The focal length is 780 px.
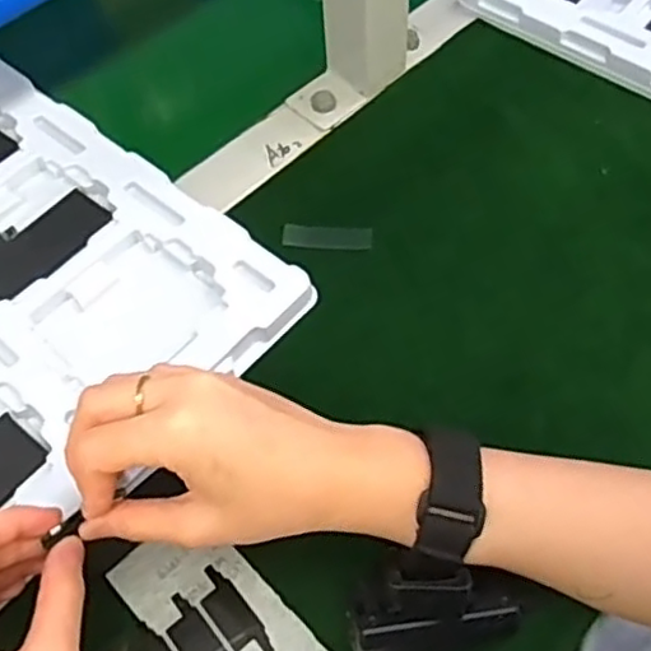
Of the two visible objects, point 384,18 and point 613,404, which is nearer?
point 613,404

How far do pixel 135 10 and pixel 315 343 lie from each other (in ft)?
2.096

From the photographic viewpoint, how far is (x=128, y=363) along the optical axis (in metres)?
0.417

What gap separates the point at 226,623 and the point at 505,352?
0.629ft

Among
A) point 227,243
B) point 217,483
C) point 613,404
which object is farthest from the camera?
point 227,243

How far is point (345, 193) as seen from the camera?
47.5cm

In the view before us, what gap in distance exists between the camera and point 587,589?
324 millimetres

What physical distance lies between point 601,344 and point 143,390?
0.795 ft

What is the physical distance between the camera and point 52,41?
618 millimetres

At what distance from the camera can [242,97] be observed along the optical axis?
0.994 meters

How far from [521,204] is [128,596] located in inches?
11.98

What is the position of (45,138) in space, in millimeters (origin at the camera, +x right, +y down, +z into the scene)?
(-177, -120, 496)

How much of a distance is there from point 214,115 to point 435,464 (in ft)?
2.581

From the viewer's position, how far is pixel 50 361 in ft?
1.366

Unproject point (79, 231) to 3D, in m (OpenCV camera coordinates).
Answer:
(-0.144, -0.057, 0.461)

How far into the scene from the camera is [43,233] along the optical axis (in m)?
0.466

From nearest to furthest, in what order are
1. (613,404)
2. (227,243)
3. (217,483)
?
1. (217,483)
2. (613,404)
3. (227,243)

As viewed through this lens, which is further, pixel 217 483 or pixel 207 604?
pixel 207 604

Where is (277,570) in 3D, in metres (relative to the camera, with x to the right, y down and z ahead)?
(-0.021, 0.112, 0.366)

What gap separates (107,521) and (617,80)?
41.9 centimetres

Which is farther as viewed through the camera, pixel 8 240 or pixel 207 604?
pixel 8 240

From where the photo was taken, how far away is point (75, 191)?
480mm

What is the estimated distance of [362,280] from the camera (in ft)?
1.466
